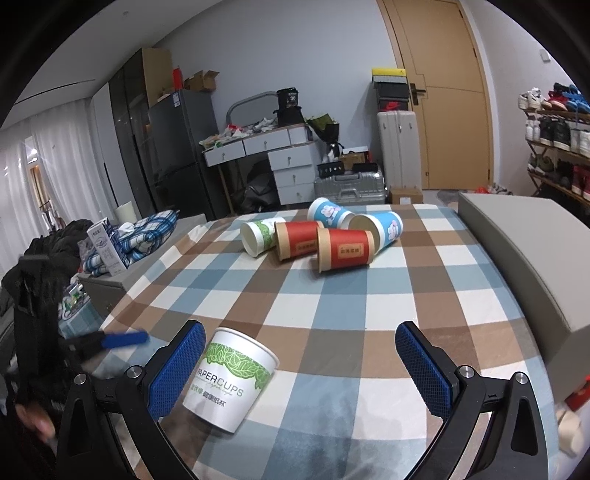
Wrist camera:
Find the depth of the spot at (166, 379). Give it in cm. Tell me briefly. Roughly 6.5 centimeters from the viewpoint.
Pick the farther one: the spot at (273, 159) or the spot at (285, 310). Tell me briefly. The spot at (273, 159), by depth.
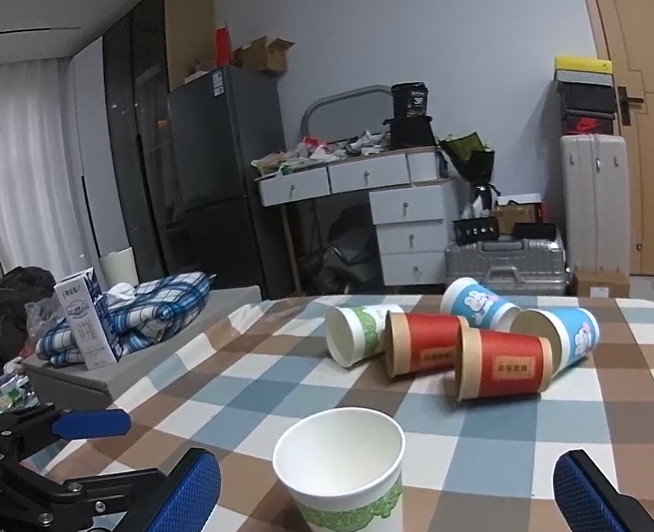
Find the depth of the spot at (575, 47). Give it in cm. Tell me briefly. Roughly 151.5 centimeters from the viewpoint.
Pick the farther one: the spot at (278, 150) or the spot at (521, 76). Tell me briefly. The spot at (278, 150), by depth.
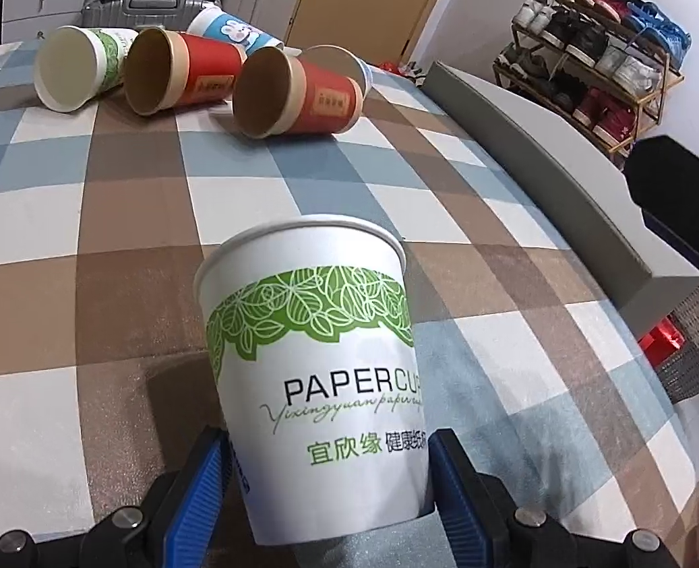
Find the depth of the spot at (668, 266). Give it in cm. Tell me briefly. Roughly 35.1 centimeters from the viewpoint.
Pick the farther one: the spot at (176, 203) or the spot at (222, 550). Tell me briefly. The spot at (176, 203), by depth.
